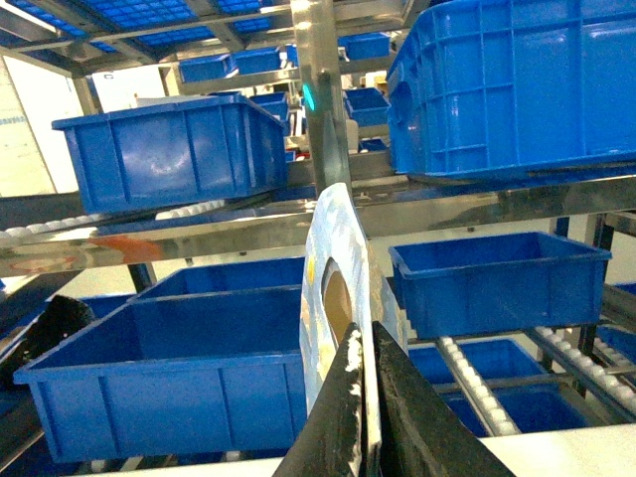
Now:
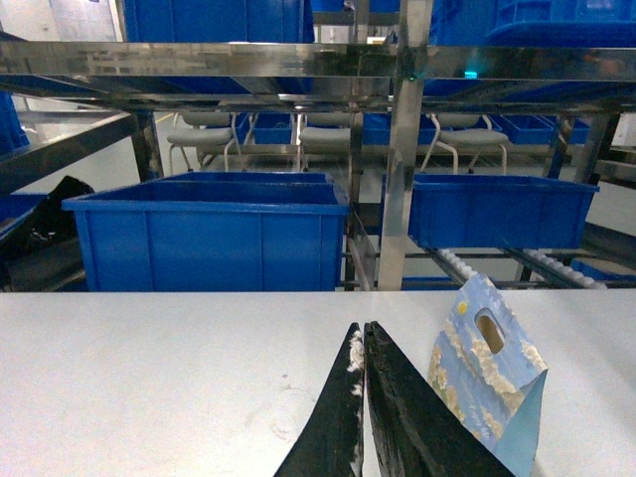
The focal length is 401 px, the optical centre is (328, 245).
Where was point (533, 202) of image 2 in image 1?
[537, 278]
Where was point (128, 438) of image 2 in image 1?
out of view
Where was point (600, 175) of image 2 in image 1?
[614, 228]
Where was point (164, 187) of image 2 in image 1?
[143, 308]
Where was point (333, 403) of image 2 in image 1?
on the gripper
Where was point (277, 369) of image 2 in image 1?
out of view
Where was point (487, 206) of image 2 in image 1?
[486, 288]
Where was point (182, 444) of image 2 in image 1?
out of view
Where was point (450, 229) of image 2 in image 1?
[449, 315]
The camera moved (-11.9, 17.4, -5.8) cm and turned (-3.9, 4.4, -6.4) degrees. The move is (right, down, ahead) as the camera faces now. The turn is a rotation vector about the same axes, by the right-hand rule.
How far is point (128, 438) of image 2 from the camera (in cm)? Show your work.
In image 1: out of view, so can't triangulate
Depth ≈ 39.3 cm
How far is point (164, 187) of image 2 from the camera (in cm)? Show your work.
In image 1: (143, 308)
Lens distortion: small
With the camera's turn undone = (143, 308) rotated by (3.9, -4.4, 6.4) degrees = (101, 259)
Disparity in y = 259 − 187 = 72 px
Pixels from centre = 259 − 245 = 14 px
Depth = (focal length × move down − pixels from centre × move ahead) / disparity = (401 × 17.4 − 14 × (-5.8)) / 72 = (6977.4 − (-81.2)) / 72 = 7058.6 / 72 = 98.0 cm
